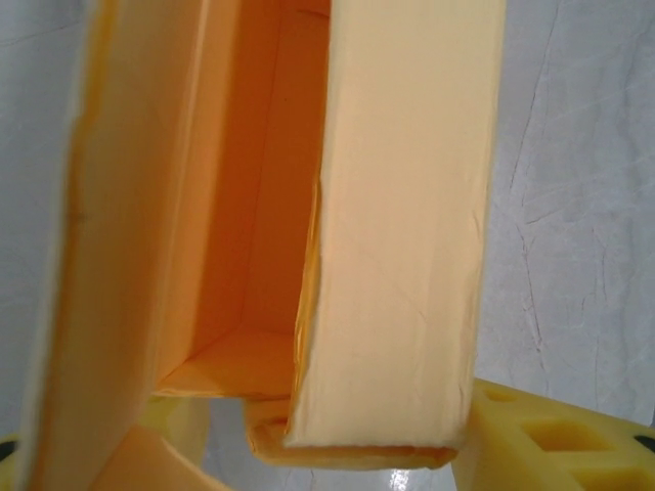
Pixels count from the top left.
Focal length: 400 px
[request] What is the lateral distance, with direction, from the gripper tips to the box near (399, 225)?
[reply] right: 1.2cm
